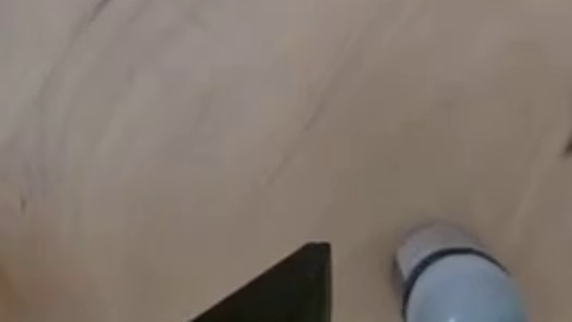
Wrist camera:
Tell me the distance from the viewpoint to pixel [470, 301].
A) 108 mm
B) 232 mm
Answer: A
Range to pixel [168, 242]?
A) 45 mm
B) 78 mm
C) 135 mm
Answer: C
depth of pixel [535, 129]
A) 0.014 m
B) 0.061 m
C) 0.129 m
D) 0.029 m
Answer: C
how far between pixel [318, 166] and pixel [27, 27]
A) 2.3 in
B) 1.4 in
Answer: A
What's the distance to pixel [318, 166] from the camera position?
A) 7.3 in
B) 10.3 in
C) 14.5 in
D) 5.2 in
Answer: D
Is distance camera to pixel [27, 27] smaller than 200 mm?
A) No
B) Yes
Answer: B
